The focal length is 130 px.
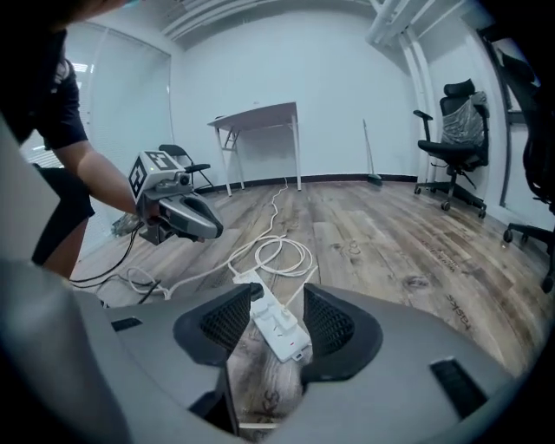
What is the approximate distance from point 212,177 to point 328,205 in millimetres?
1752

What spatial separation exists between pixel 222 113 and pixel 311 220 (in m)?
1.875

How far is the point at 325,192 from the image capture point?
1074mm

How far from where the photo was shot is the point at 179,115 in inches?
55.60

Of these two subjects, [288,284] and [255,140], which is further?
[255,140]

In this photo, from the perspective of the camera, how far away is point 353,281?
0.277 metres

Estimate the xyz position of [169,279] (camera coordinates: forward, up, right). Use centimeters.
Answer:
(33.2, -19.2, -33.5)

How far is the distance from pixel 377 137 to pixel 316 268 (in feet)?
6.218

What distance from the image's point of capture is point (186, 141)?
1.607 meters

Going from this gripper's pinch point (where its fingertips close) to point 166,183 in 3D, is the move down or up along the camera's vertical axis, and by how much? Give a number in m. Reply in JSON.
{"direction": "up", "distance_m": 0.114}

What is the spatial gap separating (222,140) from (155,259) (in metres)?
1.735

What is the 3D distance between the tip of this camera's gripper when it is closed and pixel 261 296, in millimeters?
152

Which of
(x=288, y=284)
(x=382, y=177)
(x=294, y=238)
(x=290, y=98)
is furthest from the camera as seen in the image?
(x=382, y=177)

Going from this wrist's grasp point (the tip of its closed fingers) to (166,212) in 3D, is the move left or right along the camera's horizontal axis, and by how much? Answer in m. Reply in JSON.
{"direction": "left", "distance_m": 0.161}

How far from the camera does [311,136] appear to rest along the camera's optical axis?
1408 millimetres

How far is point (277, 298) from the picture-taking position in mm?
267

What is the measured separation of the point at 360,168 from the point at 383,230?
1384 millimetres

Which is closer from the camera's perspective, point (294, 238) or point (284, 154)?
point (294, 238)

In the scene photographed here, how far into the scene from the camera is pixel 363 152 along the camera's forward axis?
1355 mm

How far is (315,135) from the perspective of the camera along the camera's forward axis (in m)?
1.395

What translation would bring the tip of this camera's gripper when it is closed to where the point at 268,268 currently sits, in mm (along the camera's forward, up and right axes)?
(247, -83, -9)

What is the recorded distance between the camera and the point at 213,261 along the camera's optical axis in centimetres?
41.3

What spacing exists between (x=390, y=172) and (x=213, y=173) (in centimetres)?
251.8

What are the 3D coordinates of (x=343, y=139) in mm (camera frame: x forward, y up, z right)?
(1346, 989, 856)

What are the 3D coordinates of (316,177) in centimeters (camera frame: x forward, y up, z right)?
(160.2, 55.0, 55.5)

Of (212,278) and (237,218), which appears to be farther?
(237,218)

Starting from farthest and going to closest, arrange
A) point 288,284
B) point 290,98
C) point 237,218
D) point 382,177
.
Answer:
point 382,177 > point 290,98 > point 237,218 > point 288,284
